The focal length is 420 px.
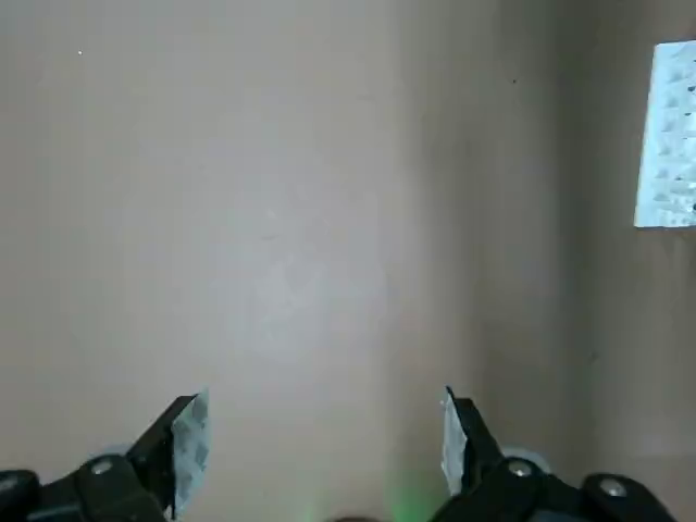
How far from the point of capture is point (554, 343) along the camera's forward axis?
59.4 cm

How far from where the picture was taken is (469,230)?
0.56 metres

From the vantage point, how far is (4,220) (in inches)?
22.72

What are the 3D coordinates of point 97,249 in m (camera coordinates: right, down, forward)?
(-0.352, -0.024, 0.583)

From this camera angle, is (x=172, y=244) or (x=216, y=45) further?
(x=172, y=244)

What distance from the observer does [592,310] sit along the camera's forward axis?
0.58 metres

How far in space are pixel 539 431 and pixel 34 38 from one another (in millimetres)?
866

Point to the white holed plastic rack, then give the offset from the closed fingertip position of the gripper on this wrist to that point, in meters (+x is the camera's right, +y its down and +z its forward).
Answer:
(668,137), offset (0.403, -0.211, 0.363)

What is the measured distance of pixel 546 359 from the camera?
60.0 centimetres

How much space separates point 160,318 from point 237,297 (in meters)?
0.12

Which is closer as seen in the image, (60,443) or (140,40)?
(140,40)

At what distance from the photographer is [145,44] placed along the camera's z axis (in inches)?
20.44

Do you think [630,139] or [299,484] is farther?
[299,484]

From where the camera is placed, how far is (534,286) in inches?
22.66

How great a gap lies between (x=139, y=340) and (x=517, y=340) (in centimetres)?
54.4

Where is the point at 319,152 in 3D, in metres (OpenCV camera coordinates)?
(-0.040, -0.147, 0.543)

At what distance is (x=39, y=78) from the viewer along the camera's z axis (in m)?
0.53

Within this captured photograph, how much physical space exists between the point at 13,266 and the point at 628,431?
92.4 cm
